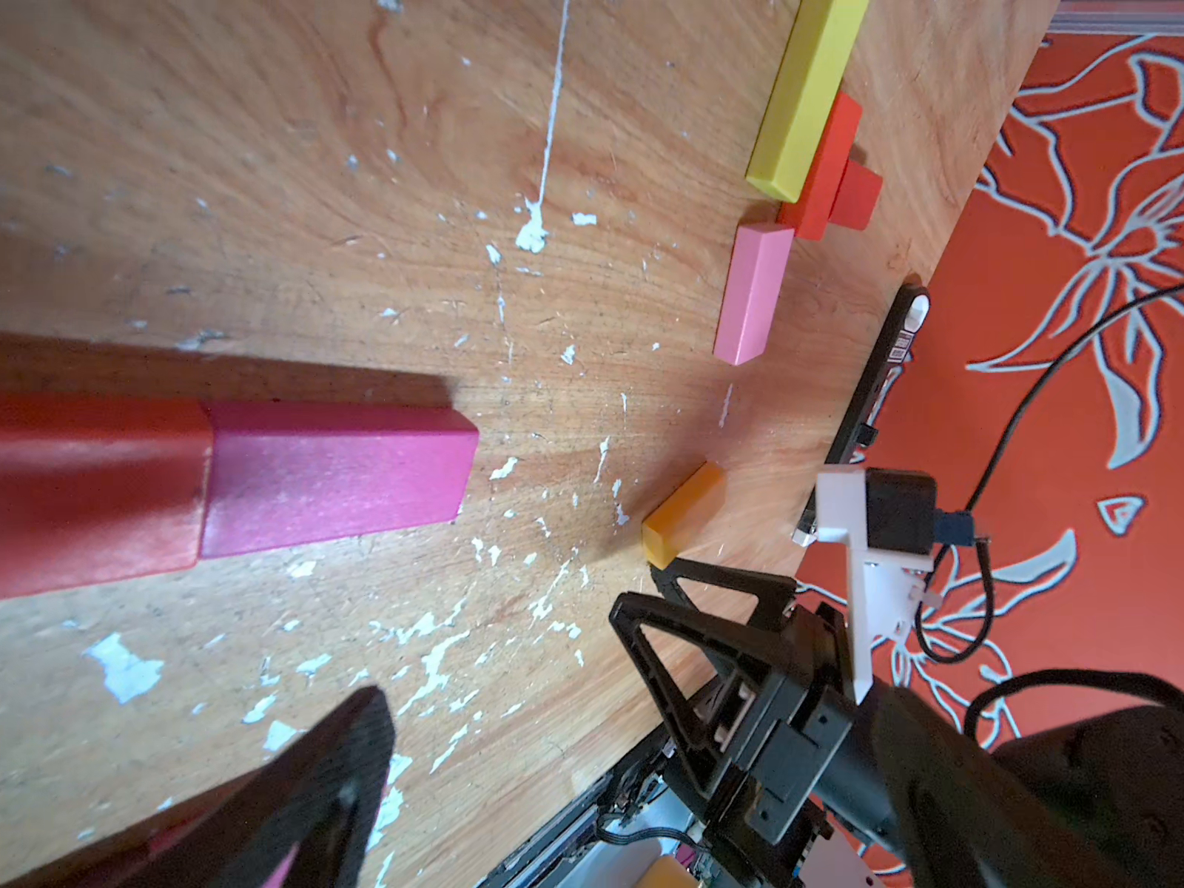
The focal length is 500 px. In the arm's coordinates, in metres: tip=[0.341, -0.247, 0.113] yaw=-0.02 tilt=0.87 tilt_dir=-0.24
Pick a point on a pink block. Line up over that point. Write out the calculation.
Pink block: at (319, 470)
Spot straight below the gripper: (417, 509)
Offset right in the picture ≈ -0.017 m
Offset up in the picture ≈ 0.025 m
Picture right, in the arm's axes = (cos(yaw), sin(yaw)) = (cos(-0.02), sin(-0.02)) = (1.000, -0.020)
Picture up, in the arm's axes = (-sin(yaw), cos(yaw)) = (0.020, 1.000)
Move = offset right × picture right + offset up × picture up = -0.017 × (1.000, -0.020) + 0.025 × (0.020, 1.000) = (-0.017, 0.025) m
Goal = tip + move = (0.341, -0.247) + (-0.017, 0.025) = (0.324, -0.222) m
Distance to move = √((-0.017)² + 0.025²) = 0.030 m
Lined up before moving (within 0.02 m)? 0.030 ≥ 0.02, so no
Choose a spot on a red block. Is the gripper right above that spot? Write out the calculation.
Red block: at (57, 485)
Spot straight below the gripper: (417, 509)
Offset right in the picture ≈ -0.051 m
Offset up in the picture ≈ 0.043 m
Picture right, in the arm's axes = (cos(yaw), sin(yaw)) = (cos(-0.02), sin(-0.02)) = (1.000, -0.020)
Picture up, in the arm's axes = (-sin(yaw), cos(yaw)) = (0.020, 1.000)
Move = offset right × picture right + offset up × picture up = -0.051 × (1.000, -0.020) + 0.043 × (0.020, 1.000) = (-0.050, 0.044) m
Goal = tip + move = (0.341, -0.247) + (-0.050, 0.044) = (0.291, -0.203) m
Distance to move = √((-0.050)² + 0.044²) = 0.067 m
Lined up (within 0.02 m)? 0.067 ≥ 0.02, so no
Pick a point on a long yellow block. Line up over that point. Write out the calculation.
Long yellow block: at (782, 164)
Spot straight below the gripper: (417, 509)
Offset right in the picture ≈ 0.177 m
Offset up in the picture ≈ 0.057 m
Picture right, in the arm's axes = (cos(yaw), sin(yaw)) = (cos(-0.02), sin(-0.02)) = (1.000, -0.020)
Picture up, in the arm's axes = (-sin(yaw), cos(yaw)) = (0.020, 1.000)
Move = offset right × picture right + offset up × picture up = 0.177 × (1.000, -0.020) + 0.057 × (0.020, 1.000) = (0.178, 0.053) m
Goal = tip + move = (0.341, -0.247) + (0.178, 0.053) = (0.519, -0.194) m
Distance to move = √(0.178² + 0.053²) = 0.186 m
Lined up before moving (within 0.02 m)? 0.186 ≥ 0.02, so no
